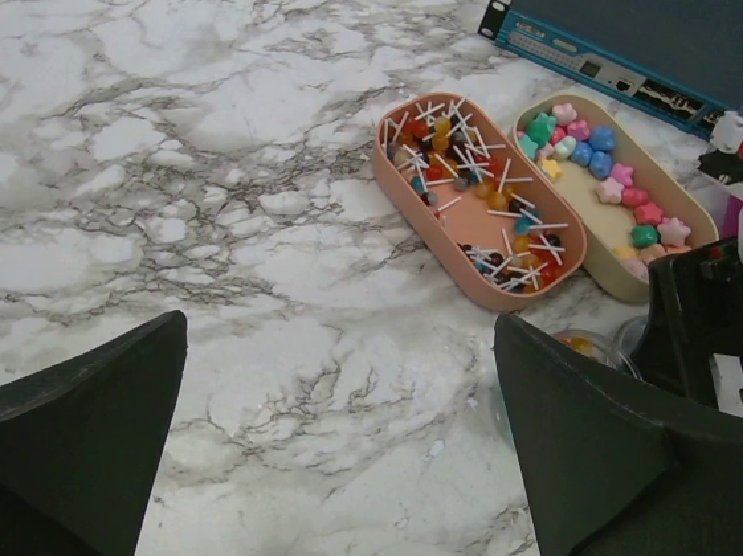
you're the gripper. is the beige oval tray near <607, 221> less than 7 in from your fingertips? True or false? false
